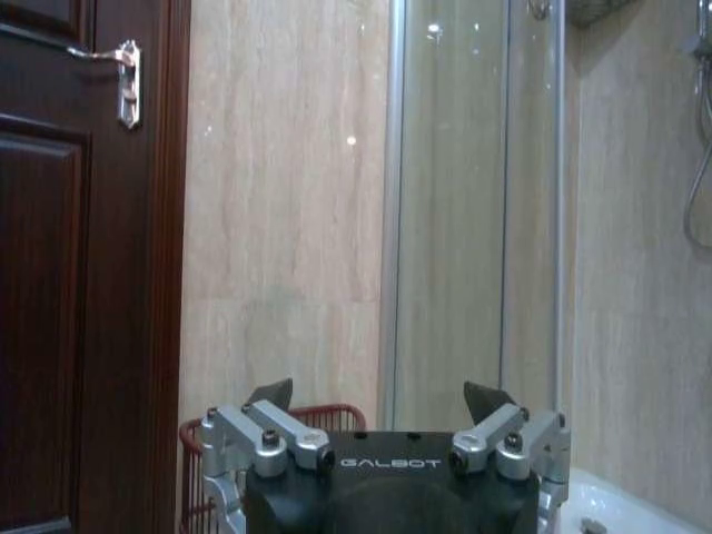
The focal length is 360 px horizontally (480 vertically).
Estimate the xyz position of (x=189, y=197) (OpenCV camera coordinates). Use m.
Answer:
(-0.379, -0.121, 0.801)

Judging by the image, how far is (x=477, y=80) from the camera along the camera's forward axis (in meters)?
0.755

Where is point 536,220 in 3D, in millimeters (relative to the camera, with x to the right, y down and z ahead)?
(309, -65, 635)

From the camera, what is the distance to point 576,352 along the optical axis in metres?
1.356

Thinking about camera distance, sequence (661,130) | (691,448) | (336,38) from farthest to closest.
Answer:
(661,130), (691,448), (336,38)

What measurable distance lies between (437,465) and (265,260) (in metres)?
0.790

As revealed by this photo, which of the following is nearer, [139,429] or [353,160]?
[139,429]

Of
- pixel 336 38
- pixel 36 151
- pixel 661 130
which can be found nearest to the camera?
pixel 36 151

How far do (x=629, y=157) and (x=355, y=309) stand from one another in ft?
3.430

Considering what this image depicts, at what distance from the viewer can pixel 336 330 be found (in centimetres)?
94.7

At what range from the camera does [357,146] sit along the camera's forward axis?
3.203 ft

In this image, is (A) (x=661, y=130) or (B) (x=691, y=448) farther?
(A) (x=661, y=130)

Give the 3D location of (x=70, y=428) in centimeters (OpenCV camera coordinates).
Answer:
(-63.3, 26.0, 78.7)

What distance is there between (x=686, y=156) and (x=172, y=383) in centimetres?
150.6

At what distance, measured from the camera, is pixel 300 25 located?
2.985ft

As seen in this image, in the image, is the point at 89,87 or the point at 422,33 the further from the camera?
the point at 422,33

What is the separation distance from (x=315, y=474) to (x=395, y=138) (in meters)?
0.940

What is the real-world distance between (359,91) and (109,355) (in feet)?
2.548

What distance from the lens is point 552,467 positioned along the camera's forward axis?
14.6 centimetres

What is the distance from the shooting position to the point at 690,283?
1082mm

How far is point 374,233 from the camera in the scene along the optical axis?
39.23 inches

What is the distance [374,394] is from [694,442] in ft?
3.103

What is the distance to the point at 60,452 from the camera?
2.563 ft
